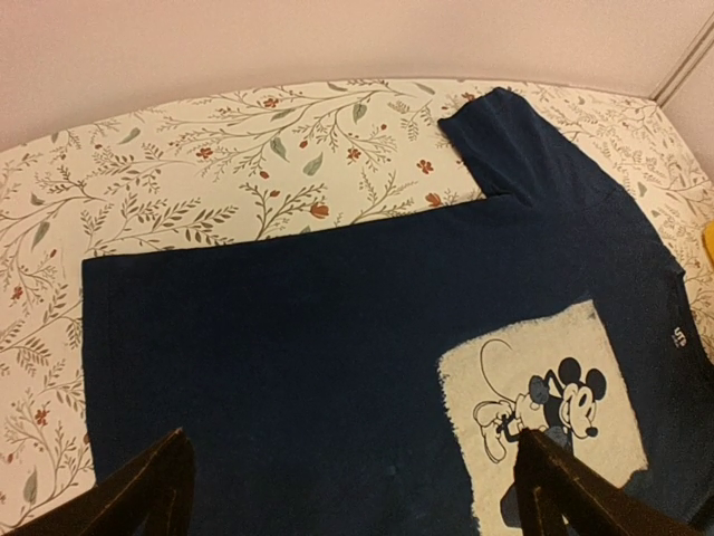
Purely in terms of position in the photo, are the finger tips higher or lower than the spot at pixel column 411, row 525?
higher
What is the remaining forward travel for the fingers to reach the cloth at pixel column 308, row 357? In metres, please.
approximately 0.146 m
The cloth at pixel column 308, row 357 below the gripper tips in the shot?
no
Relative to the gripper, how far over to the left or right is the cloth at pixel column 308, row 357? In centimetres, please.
left by 3.3 cm
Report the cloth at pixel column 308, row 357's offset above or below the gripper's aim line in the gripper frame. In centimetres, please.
down by 8.7 cm
